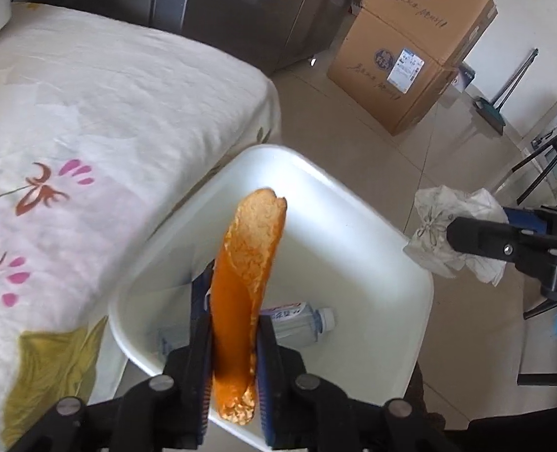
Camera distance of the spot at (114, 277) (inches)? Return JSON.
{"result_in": 5.2}

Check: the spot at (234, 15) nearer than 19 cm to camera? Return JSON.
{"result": false}

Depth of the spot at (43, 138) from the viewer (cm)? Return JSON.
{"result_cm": 14.3}

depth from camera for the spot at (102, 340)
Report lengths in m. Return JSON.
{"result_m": 0.188}

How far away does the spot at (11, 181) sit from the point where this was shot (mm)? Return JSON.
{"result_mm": 122}

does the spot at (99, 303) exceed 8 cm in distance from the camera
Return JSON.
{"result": true}

